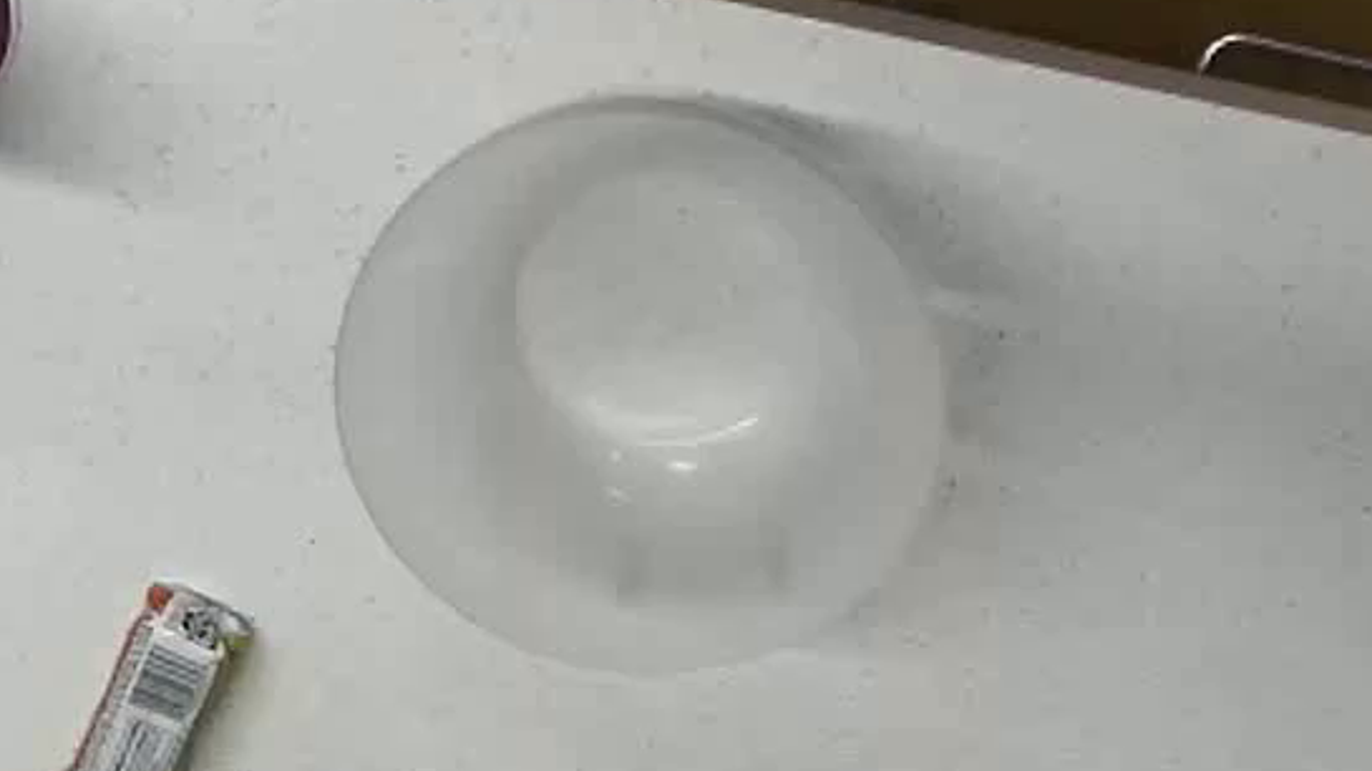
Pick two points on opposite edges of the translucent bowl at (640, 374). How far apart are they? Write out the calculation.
Actual span ≈ 19.5 cm
Edges: (338, 385), (945, 385)
Apparent span = 945 − 338 = 607 px
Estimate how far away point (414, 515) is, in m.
0.634
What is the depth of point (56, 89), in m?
0.649
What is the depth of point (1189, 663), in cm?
72.1
